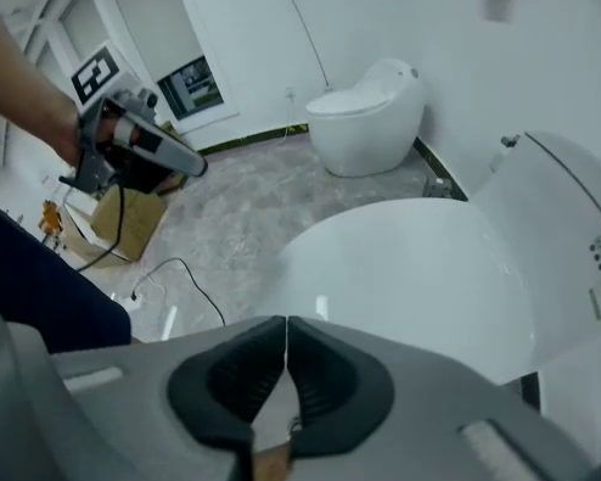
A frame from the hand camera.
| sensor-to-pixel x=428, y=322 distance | 0.22 m |
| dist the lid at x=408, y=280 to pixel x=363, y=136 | 0.84 m |
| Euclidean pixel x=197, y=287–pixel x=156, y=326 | 0.32 m |
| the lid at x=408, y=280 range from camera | 0.26 m |
